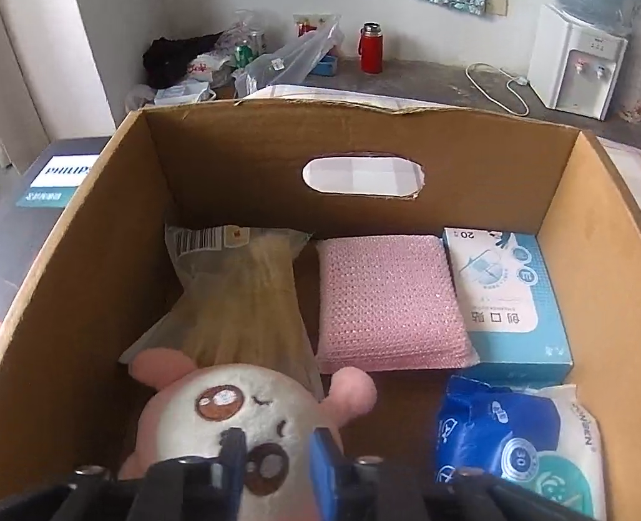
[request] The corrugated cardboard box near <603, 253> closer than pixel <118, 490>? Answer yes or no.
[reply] no
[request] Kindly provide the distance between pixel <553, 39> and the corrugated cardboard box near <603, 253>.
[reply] 1547 mm
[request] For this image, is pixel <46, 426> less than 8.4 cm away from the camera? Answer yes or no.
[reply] no
